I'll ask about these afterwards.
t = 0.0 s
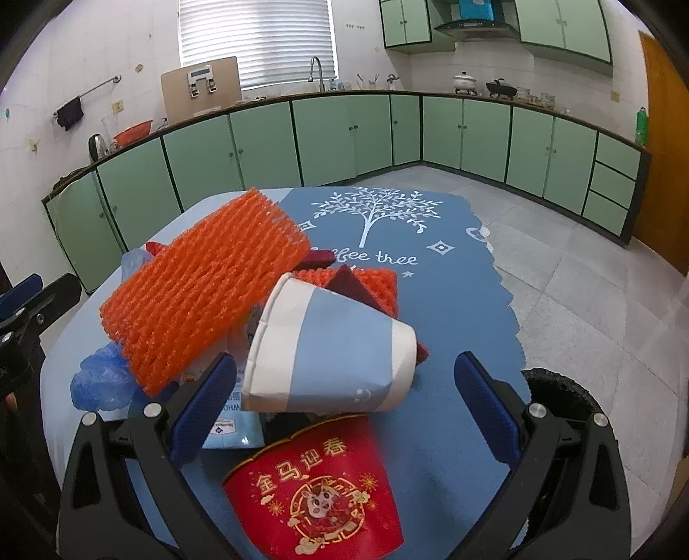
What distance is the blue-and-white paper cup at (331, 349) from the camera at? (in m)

0.113 metres

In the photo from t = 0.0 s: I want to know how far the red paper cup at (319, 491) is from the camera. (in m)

0.095 metres

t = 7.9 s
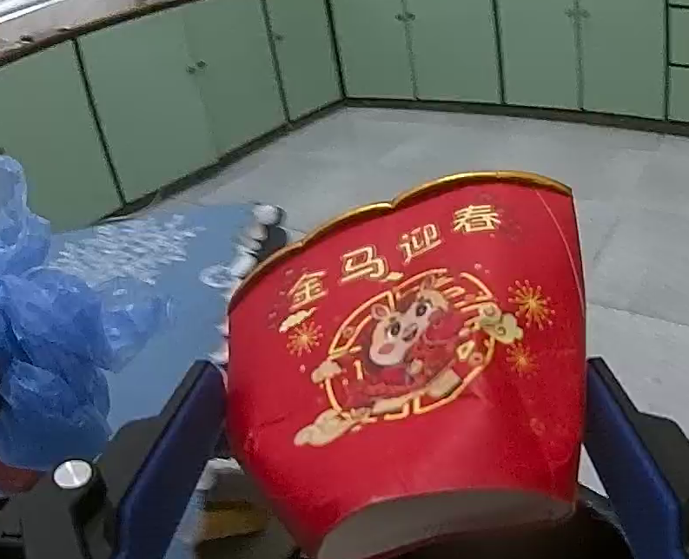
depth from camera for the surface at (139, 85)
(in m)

1.857 metres

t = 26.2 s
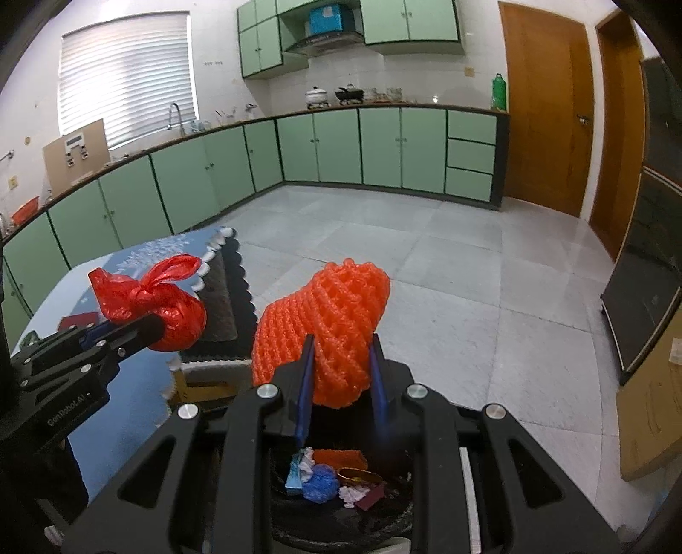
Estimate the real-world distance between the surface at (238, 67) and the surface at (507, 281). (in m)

3.234 metres

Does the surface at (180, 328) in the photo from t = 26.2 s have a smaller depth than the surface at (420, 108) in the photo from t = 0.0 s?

yes

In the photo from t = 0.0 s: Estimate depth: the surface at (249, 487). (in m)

0.098 metres

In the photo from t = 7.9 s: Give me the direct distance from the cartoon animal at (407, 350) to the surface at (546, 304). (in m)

0.029 metres

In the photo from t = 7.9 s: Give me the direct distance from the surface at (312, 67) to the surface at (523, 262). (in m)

2.628 metres

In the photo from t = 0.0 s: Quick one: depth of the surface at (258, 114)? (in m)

1.352 metres

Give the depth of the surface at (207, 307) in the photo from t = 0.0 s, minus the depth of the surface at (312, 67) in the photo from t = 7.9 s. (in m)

-2.382 metres

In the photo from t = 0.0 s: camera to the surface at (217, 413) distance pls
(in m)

0.086 metres

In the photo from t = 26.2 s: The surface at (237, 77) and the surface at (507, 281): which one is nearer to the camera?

the surface at (507, 281)

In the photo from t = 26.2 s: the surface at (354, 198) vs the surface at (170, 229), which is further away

the surface at (354, 198)

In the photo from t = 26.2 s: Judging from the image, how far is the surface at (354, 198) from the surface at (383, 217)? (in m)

0.463 metres

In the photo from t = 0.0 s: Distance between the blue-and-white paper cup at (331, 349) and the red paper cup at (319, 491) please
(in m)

0.072 metres

